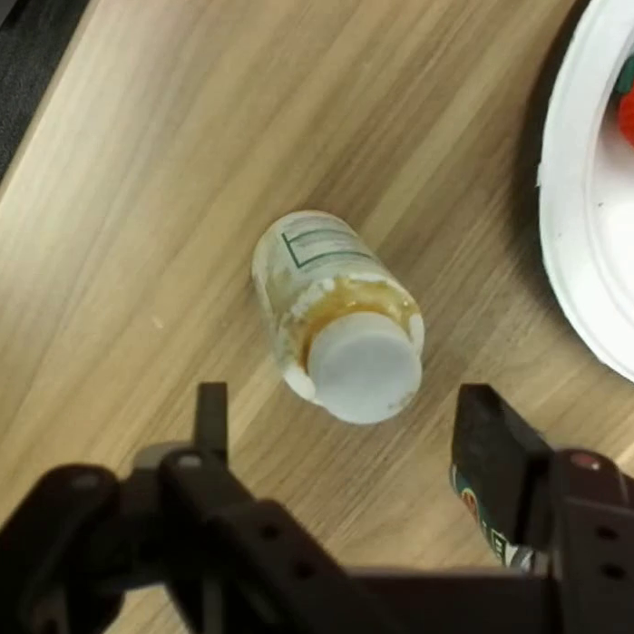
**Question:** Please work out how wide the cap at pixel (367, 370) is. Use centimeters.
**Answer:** roughly 2.8 cm

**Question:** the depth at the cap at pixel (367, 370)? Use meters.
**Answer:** roughly 0.163 m

